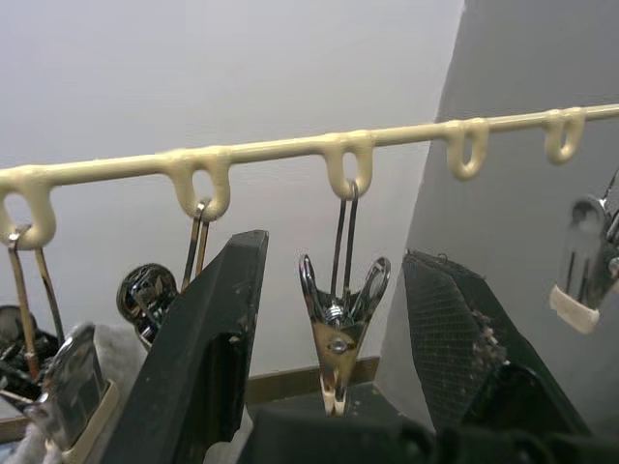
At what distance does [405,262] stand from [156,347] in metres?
0.067

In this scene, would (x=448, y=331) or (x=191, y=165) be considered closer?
(x=448, y=331)

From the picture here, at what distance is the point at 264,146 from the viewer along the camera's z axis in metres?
0.127

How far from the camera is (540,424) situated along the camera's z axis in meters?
0.061

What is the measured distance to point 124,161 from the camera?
117 mm

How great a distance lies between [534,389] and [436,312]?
25mm

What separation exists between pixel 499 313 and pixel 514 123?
0.108 meters

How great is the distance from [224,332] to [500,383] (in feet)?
0.154

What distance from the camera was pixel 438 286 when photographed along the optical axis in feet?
0.279

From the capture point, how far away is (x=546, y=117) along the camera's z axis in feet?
0.521

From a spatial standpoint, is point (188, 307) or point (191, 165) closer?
point (188, 307)

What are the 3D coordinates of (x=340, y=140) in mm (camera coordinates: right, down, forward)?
(10, -32, 129)

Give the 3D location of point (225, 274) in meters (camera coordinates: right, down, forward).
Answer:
(-0.017, 0.008, 0.077)

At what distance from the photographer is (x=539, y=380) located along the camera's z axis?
0.061m

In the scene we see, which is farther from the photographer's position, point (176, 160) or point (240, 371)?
point (176, 160)

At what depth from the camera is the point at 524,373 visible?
0.062m

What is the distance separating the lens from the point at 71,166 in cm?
11.2

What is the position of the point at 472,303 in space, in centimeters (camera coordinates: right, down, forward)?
(3.1, 1.3, 7.4)

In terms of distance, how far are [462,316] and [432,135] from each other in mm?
85

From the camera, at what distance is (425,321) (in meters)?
0.087
